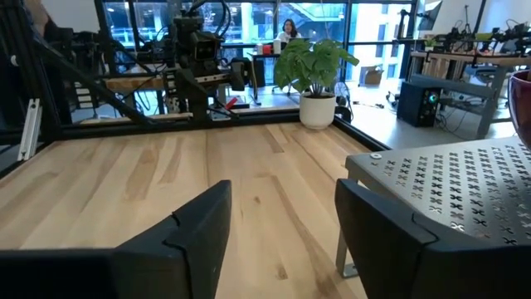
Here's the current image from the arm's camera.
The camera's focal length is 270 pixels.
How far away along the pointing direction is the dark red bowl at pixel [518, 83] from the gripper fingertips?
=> About 81 millimeters
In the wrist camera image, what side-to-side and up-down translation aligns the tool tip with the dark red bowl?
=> Right: 153 millimeters, up: 33 millimeters
